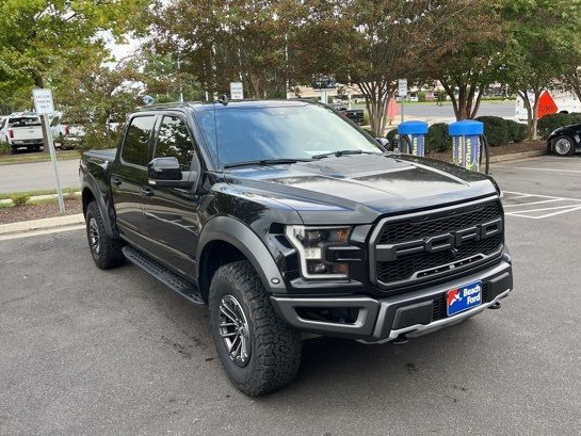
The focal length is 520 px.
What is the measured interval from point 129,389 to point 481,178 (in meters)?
2.70

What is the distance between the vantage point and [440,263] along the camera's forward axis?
3.07 m

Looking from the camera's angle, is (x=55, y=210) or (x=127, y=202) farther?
(x=55, y=210)

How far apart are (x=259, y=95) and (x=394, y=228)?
10.6 metres

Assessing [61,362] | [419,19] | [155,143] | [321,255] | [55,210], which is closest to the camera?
[321,255]

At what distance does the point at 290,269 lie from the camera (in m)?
2.86

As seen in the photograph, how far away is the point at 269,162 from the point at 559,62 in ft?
46.1

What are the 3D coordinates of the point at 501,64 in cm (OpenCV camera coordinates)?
(558, -406, 1402)

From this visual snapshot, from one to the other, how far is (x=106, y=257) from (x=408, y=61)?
8.84m

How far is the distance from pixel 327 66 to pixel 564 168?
21.3 feet

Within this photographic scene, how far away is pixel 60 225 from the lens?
866 cm

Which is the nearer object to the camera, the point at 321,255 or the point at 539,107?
the point at 321,255

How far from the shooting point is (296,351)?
124 inches

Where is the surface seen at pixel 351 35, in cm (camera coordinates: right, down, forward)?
(136, -409, 1179)

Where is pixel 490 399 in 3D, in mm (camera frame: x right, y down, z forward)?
(1202, 1087, 3188)

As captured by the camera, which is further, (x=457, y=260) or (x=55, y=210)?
(x=55, y=210)

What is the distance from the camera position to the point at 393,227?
2.86m

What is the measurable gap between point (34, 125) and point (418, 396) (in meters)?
24.9

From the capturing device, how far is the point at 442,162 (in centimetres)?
398

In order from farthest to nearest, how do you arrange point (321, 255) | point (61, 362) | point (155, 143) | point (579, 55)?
point (579, 55) > point (155, 143) > point (61, 362) > point (321, 255)

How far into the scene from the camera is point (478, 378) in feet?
11.2

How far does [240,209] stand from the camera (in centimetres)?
319

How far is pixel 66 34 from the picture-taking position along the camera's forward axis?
793 inches
